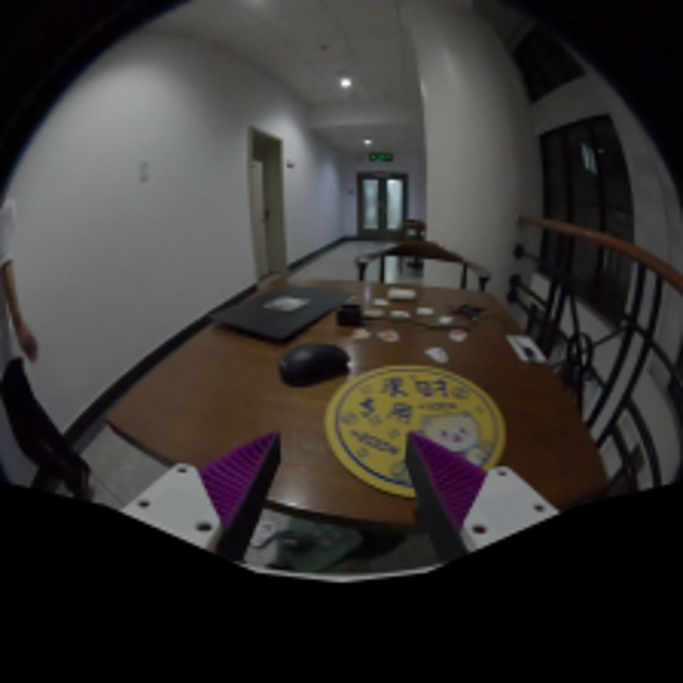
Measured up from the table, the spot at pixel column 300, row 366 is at 2 cm.
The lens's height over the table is 23 cm.
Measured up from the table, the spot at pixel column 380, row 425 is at 0 cm.
